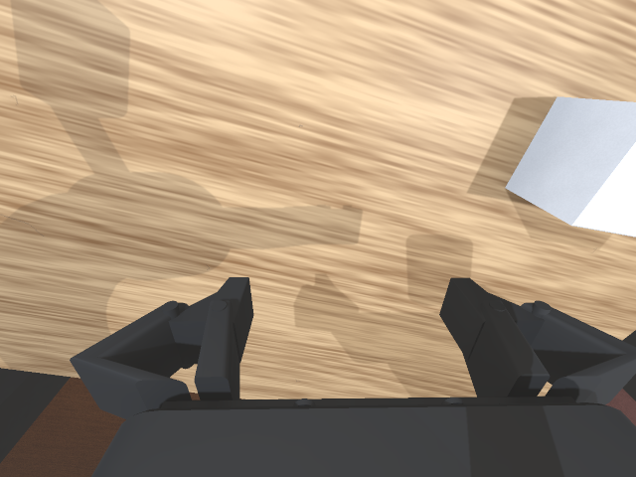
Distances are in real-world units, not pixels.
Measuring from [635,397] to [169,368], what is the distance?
751 millimetres

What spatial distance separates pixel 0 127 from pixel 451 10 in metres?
0.241

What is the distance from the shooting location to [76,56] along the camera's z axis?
0.130 meters

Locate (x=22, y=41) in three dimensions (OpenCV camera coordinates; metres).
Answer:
(-0.141, -0.094, 0.127)

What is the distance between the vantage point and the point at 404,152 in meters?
0.156

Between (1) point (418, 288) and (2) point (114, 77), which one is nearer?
(2) point (114, 77)

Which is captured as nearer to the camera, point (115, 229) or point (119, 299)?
point (115, 229)

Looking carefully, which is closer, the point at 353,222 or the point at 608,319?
the point at 353,222

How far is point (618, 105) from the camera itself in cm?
11.3

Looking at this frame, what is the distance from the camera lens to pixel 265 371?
0.863ft

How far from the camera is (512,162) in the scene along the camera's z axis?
0.525ft

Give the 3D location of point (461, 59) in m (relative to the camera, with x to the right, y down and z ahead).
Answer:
(0.072, -0.090, 0.133)

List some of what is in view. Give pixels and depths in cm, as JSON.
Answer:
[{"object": "cube", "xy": [583, 165], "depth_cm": 12.3}]

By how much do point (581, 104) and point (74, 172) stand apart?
0.905 feet

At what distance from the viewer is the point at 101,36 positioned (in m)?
0.126

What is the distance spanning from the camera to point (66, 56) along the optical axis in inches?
5.12

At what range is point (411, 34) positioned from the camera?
0.419 ft

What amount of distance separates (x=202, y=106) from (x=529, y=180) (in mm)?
186
